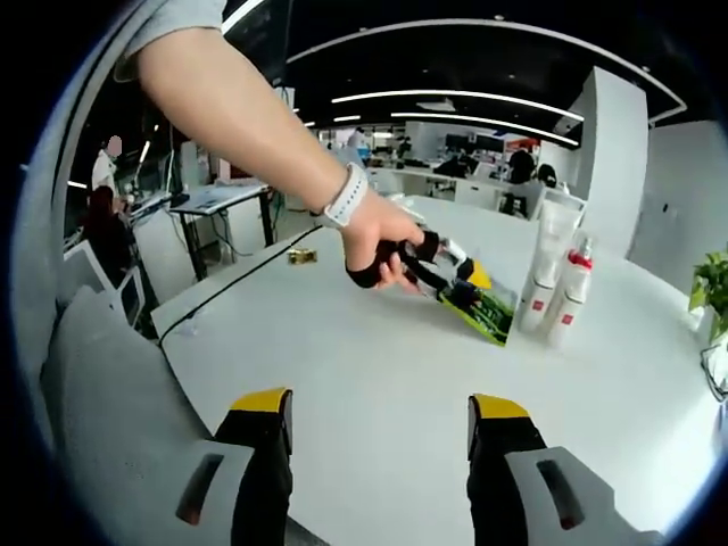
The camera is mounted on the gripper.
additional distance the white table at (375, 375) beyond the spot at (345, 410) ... 1.5 inches
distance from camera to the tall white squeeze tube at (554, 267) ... 9.7 inches
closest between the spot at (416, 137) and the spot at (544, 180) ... The spot at (544, 180)
